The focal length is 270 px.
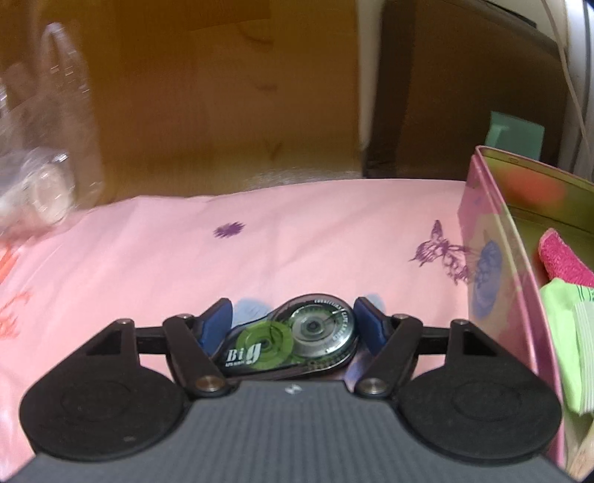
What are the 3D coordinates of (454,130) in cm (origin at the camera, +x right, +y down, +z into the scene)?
(21.4, -14.0, 29.6)

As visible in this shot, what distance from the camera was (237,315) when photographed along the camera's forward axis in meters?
0.164

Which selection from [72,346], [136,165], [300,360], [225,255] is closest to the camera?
[300,360]

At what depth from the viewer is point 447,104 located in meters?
0.276

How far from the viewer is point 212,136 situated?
32.3cm

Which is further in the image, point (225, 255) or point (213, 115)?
point (213, 115)

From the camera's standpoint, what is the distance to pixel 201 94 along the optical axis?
0.943 feet

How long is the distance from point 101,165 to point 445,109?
47.0 cm

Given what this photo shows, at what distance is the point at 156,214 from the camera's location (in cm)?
26.6

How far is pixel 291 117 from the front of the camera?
0.313m

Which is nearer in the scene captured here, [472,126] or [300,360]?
[300,360]

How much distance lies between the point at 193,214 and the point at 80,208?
18.3cm

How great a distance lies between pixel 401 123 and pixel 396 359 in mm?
317

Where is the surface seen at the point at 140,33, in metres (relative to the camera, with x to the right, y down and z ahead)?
(-0.178, -0.243, 0.224)

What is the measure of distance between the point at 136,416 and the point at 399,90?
358 mm

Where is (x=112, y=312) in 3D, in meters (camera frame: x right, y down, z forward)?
(-0.128, 0.053, 0.165)

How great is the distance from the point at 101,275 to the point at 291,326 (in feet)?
0.591

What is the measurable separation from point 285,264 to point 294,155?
192mm

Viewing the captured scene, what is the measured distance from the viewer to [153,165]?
34.0cm

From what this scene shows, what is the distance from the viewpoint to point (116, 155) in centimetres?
32.3

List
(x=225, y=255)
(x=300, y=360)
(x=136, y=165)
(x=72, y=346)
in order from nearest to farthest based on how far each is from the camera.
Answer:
(x=300, y=360) → (x=72, y=346) → (x=225, y=255) → (x=136, y=165)

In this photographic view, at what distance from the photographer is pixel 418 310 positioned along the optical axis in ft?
0.509

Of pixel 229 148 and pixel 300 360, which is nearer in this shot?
pixel 300 360
